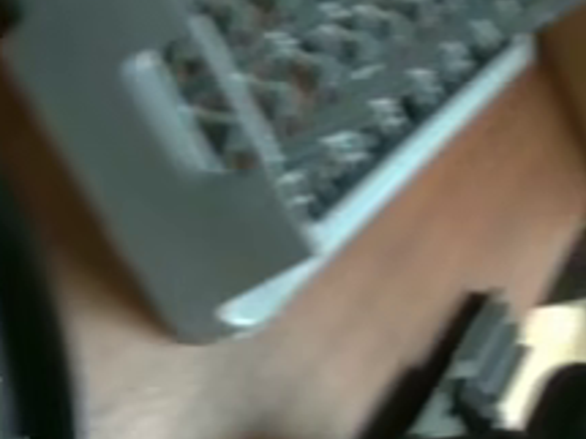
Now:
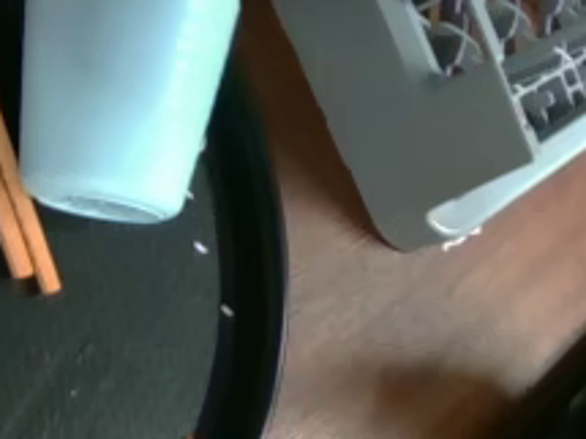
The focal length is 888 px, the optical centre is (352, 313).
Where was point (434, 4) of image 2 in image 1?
[203, 95]
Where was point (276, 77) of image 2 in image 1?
[50, 182]
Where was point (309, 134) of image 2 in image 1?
[88, 240]
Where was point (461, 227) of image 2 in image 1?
[256, 315]
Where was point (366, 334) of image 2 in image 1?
[172, 435]
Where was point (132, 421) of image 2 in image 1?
out of view
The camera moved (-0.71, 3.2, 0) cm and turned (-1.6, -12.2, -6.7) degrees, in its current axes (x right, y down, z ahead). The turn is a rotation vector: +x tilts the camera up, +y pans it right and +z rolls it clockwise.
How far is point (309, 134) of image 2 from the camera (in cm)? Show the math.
In image 1: (88, 240)
Lens distortion: small
Without the rotation = (88, 240) rotated by (1.6, 12.2, 6.7) degrees = (295, 200)
Disparity in y = 200 - 134 = 66 px
Pixels from centre = 200 - 313 = -113 px
Depth = (focal length * move down - pixels from centre * move ahead) / disparity = (888 * 3.2 - (-113) * 0) / 66 = (2841.6 - 0) / 66 = 2841.6 / 66 = 43.1 cm
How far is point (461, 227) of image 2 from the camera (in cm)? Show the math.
In image 1: (256, 315)
Lens distortion: small
Without the rotation = (256, 315) rotated by (1.6, 12.2, 6.7) degrees = (447, 290)
Disparity in y = 290 - 227 = 63 px
Pixels from centre = 290 - 313 = -23 px
Depth = (focal length * move down - pixels from centre * move ahead) / disparity = (888 * 3.2 - (-23) * 0) / 63 = (2841.6 - 0) / 63 = 2841.6 / 63 = 45.1 cm
